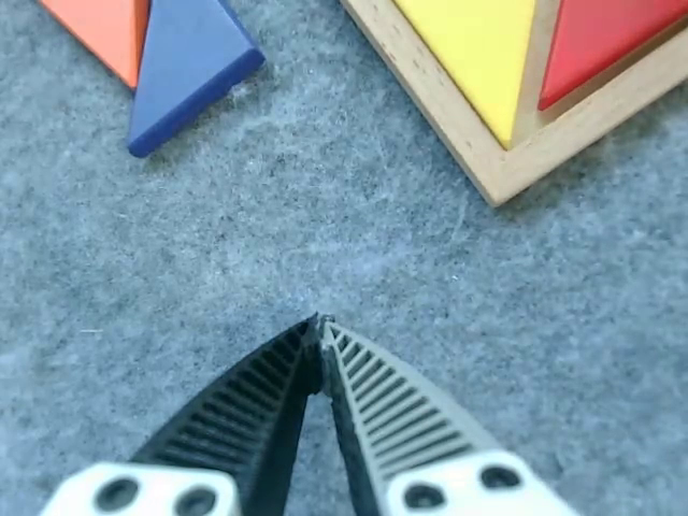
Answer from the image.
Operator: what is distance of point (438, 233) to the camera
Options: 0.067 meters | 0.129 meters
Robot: 0.129 meters
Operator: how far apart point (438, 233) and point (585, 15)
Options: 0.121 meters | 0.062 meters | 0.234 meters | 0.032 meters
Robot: 0.062 meters
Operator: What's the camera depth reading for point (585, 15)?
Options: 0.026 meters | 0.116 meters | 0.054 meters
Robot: 0.116 meters
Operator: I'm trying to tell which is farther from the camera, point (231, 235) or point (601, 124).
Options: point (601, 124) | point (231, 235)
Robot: point (231, 235)
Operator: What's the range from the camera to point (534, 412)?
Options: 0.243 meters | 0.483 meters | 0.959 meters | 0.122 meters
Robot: 0.122 meters
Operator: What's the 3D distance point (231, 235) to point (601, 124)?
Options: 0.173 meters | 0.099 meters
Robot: 0.099 meters
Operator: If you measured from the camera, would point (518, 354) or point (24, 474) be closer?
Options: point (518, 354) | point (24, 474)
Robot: point (518, 354)
